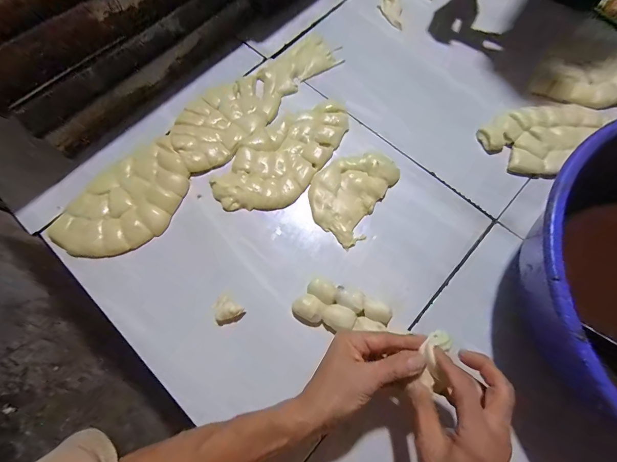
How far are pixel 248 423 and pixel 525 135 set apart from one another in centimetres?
57.7

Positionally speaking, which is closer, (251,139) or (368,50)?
(251,139)

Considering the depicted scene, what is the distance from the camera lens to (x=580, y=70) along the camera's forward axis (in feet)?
1.711

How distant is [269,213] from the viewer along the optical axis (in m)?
0.466

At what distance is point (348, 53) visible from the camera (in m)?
0.569

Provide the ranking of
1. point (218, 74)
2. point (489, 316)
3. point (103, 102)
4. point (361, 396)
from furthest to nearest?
point (218, 74), point (103, 102), point (489, 316), point (361, 396)

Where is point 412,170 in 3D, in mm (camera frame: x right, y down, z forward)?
(166, -96, 474)

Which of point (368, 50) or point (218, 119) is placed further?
point (368, 50)

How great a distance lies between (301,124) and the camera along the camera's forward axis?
51.0cm

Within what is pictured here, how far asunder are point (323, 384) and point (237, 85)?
0.509 metres

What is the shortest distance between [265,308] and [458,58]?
1.910 ft

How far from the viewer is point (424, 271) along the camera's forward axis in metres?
0.432

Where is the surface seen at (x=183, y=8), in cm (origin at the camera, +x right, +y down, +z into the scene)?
(-20.1, -35.9, 47.7)

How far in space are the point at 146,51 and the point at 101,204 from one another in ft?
0.827

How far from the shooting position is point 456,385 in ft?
0.874

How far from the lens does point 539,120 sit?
497 millimetres

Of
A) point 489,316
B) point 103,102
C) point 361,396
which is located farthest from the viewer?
point 103,102

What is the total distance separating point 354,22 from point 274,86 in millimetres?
227

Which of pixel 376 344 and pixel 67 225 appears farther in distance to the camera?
pixel 67 225

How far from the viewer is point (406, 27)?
1.958ft

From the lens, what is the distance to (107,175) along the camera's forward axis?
1.544 feet

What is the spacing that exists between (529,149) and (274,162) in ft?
1.363

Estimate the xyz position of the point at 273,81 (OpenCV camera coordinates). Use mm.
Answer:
(-63, -274, 542)
